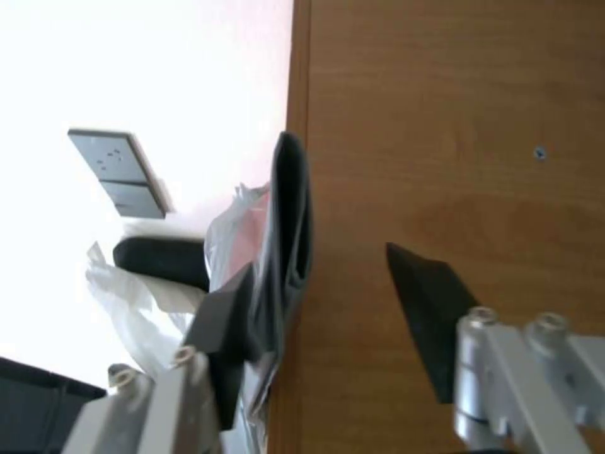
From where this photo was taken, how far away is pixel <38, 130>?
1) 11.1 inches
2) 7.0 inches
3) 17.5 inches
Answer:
3)
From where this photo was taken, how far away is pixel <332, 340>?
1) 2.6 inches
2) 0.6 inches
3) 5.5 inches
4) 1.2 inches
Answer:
3)
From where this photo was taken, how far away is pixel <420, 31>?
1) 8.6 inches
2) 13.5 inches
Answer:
1)
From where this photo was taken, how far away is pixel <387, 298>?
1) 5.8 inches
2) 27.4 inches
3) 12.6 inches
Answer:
1)
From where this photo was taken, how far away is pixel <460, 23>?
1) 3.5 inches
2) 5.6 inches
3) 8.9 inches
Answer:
3)
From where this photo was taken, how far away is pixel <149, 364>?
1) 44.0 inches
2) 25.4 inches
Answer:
2)
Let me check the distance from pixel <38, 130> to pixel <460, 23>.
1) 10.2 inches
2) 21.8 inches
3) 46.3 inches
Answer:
2)
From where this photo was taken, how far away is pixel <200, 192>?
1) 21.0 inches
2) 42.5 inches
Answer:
1)
